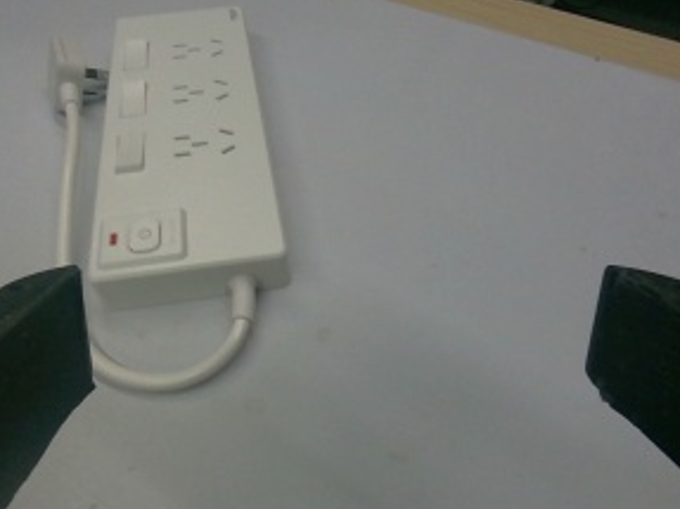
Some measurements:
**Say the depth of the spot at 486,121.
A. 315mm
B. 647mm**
A

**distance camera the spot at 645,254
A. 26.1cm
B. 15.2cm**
A

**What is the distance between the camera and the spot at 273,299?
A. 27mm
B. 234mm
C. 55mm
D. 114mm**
B

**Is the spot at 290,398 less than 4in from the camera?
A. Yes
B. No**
B

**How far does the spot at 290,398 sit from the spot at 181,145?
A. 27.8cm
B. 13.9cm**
B

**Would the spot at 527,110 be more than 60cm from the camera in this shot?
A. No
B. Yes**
A

